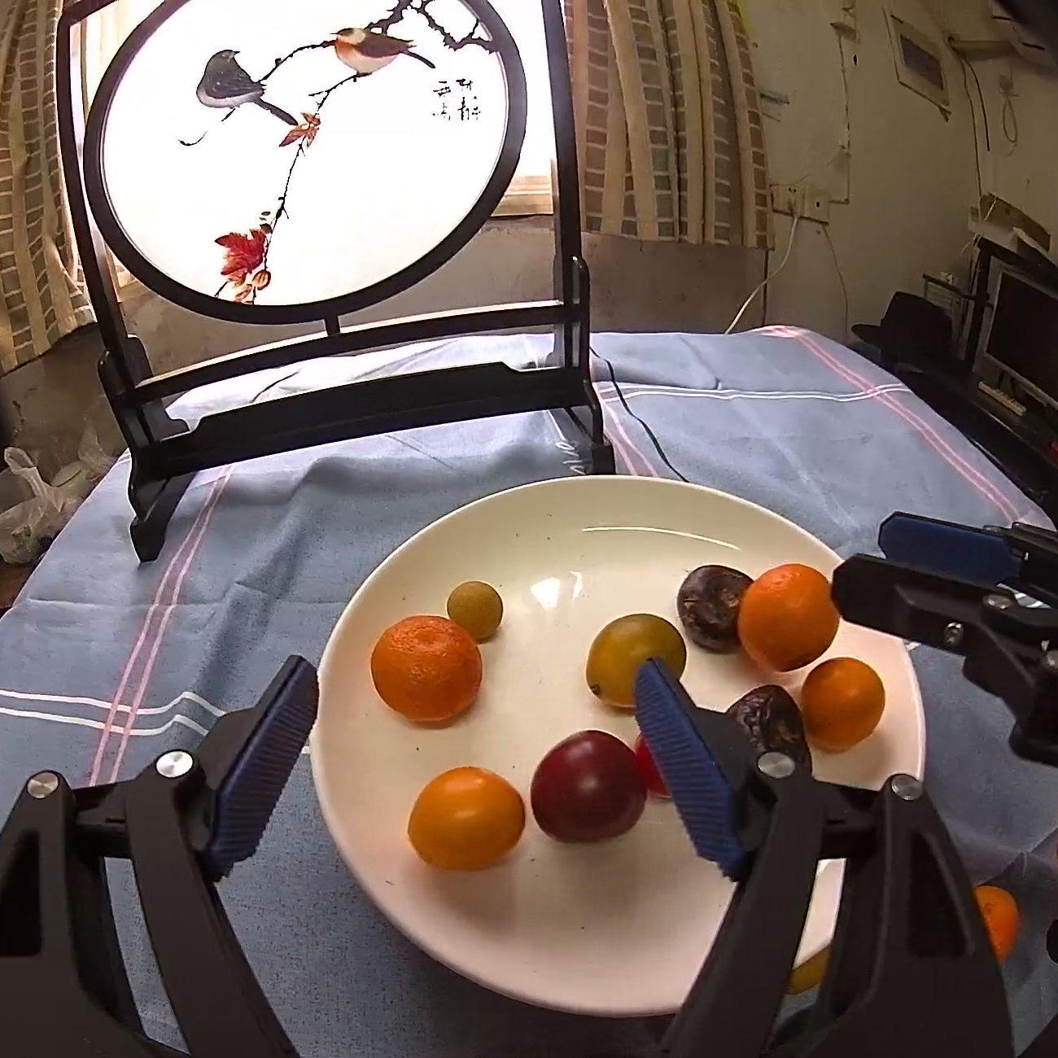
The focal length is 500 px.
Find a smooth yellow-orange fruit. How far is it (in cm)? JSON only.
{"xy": [470, 817], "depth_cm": 13.7}
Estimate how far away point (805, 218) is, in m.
0.805
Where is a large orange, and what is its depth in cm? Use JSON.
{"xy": [841, 699], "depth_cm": 14.4}
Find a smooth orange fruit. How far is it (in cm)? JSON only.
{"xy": [425, 662], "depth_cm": 18.2}
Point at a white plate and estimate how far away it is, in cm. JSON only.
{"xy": [610, 927], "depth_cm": 12.3}
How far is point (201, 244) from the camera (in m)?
0.252
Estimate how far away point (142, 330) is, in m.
0.903
